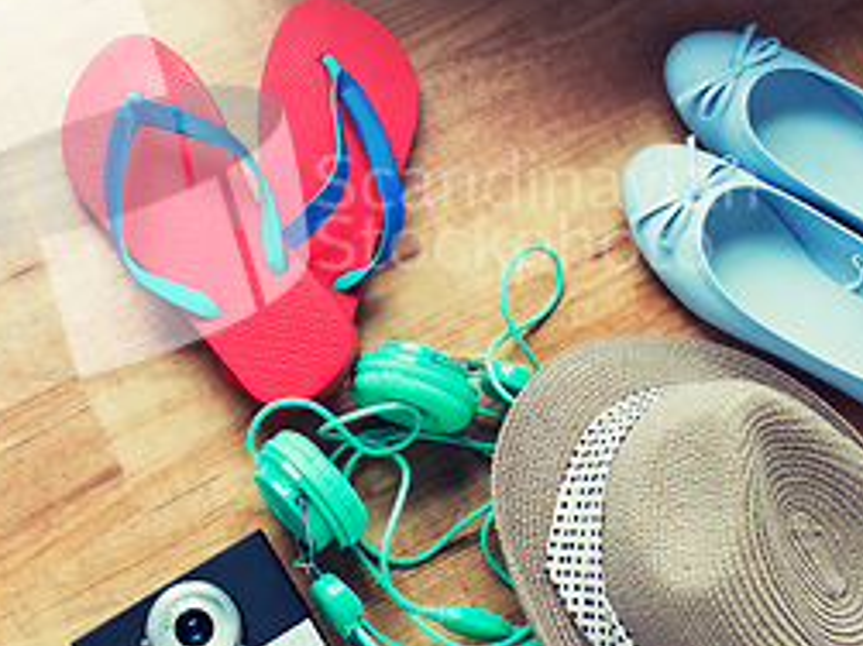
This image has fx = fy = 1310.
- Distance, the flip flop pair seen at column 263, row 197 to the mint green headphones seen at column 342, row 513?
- 18.5cm
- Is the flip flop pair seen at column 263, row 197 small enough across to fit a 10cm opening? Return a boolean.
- false
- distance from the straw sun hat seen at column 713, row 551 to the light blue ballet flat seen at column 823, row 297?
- 23.3cm
